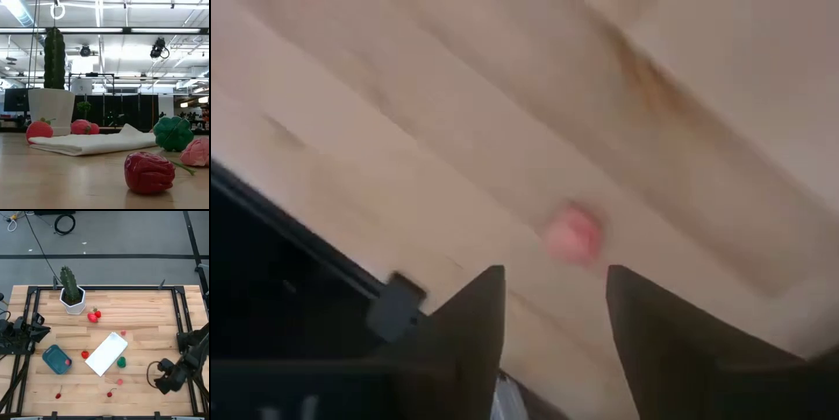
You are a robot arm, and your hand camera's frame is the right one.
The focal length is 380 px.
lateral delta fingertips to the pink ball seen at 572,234 1.3 centimetres to the right or so.
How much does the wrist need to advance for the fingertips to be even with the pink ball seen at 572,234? Close to 8.3 centimetres.
